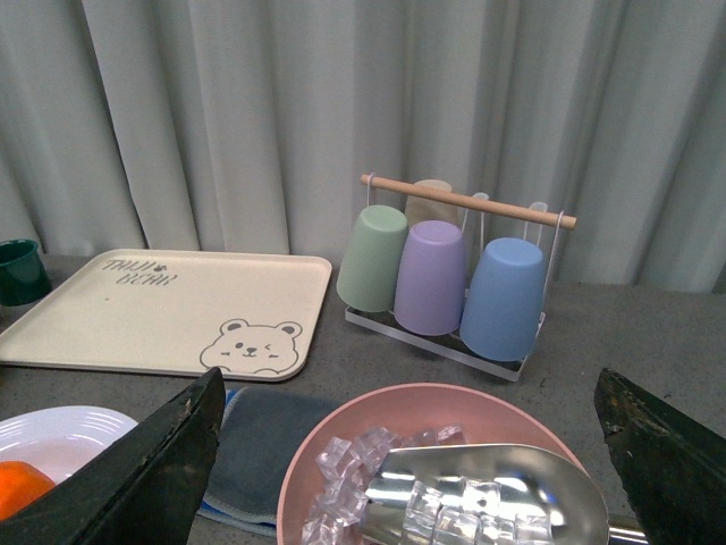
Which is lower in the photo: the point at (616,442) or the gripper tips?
The point at (616,442).
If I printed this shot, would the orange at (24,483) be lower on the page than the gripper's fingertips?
Yes.
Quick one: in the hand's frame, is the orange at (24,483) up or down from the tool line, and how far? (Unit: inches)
Down: 9.2 in.
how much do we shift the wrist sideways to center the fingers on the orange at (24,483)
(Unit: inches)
Left: 10.4 in.
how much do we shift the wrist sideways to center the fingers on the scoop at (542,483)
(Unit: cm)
Right: 10.4 cm.
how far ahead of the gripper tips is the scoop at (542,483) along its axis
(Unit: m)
0.104 m.
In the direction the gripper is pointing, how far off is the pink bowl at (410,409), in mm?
185 mm.
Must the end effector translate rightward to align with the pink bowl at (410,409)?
Yes.
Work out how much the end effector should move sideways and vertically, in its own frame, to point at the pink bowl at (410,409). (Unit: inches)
Right: 1.1 in and down: 8.0 in.
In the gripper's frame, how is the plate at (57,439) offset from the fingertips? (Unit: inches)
Left: 11.5 in, down: 10.6 in and forward: 8.2 in.
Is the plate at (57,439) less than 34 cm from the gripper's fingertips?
No.
